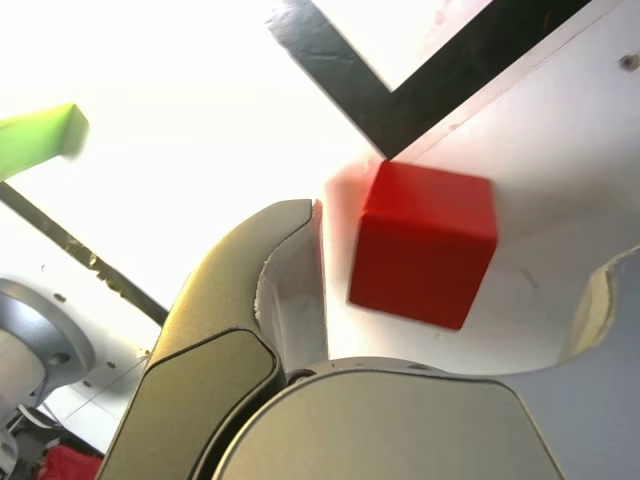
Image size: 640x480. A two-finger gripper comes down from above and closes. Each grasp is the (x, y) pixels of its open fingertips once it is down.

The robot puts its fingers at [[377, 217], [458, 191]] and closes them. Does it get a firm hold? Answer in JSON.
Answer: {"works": false, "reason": "too_narrow"}

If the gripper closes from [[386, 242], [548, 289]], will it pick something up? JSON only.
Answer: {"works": false, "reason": "finger_hits_object"}

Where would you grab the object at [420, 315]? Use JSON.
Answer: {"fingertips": [[341, 208], [508, 246]]}

